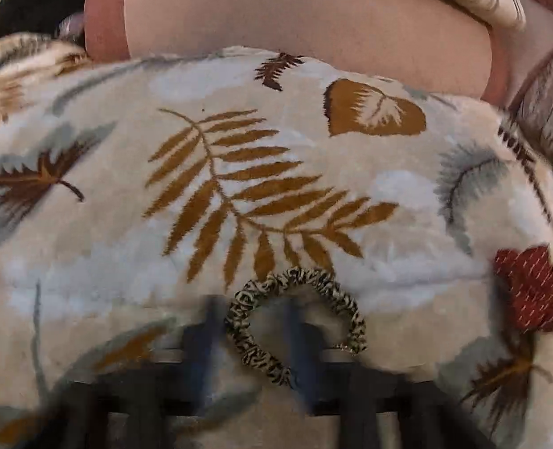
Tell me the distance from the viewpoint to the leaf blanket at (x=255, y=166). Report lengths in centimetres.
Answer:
17.4 centimetres.
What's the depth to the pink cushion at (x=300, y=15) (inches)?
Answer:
11.7 inches.
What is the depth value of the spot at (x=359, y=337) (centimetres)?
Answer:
11.9 centimetres.
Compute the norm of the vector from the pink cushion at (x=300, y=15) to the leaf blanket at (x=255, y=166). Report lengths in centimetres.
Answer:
28.5 centimetres.
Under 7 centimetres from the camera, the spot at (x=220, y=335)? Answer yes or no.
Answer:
No.
